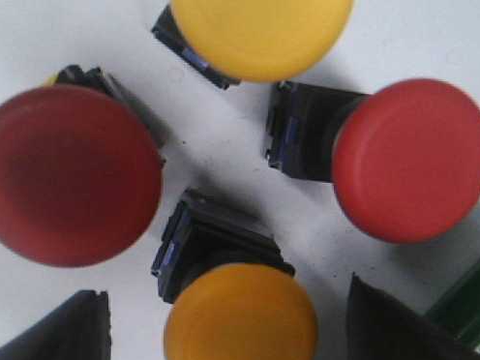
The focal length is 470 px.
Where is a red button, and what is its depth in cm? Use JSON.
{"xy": [67, 181], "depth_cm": 9.7}
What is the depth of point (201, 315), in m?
0.111
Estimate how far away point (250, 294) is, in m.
0.112
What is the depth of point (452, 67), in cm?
18.4
